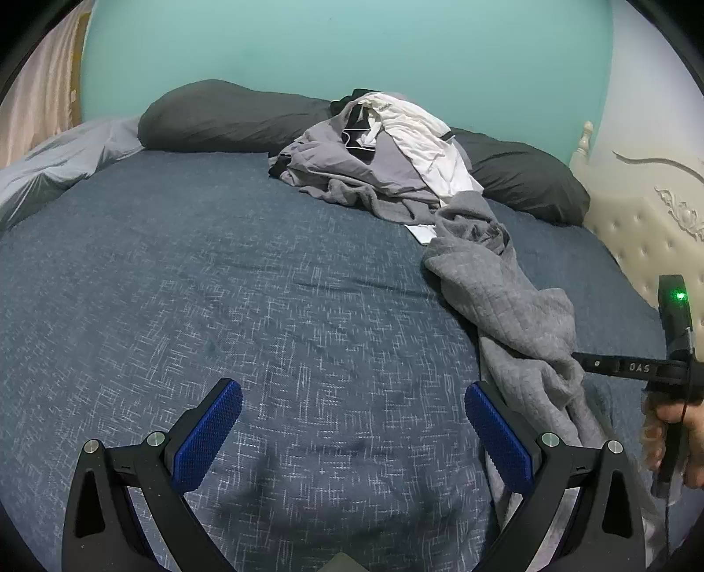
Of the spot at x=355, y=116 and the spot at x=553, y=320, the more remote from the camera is the spot at x=355, y=116.
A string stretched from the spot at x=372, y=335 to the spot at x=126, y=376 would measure 24.6 centimetres.
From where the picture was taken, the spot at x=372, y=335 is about 27.7 centimetres away.
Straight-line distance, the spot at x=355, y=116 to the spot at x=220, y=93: 53.4 centimetres.
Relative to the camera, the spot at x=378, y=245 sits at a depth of 42.5 centimetres.
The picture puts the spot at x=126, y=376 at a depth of 17.0 centimetres.
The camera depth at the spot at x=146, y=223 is 34.8 centimetres.
